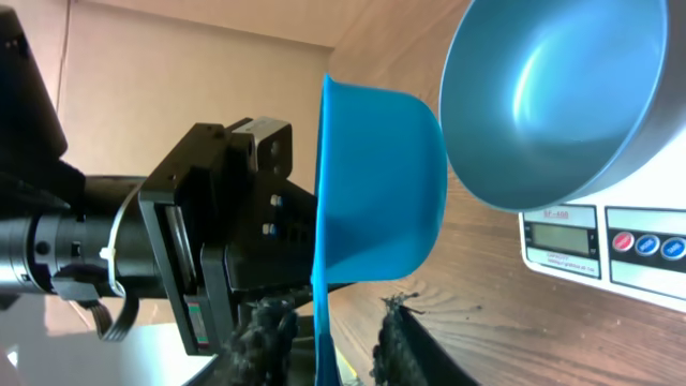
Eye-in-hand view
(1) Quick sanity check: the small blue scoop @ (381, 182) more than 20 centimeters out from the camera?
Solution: no
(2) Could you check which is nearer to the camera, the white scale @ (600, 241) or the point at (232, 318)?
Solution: the point at (232, 318)
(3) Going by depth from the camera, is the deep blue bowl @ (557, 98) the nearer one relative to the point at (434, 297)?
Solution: yes
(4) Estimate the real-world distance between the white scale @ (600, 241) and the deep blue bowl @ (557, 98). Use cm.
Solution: about 11.1 centimeters
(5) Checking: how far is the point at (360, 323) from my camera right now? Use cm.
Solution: about 70.6 centimeters
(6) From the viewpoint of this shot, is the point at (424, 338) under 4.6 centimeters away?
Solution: no
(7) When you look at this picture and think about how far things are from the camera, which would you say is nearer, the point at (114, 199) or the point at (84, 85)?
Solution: the point at (114, 199)
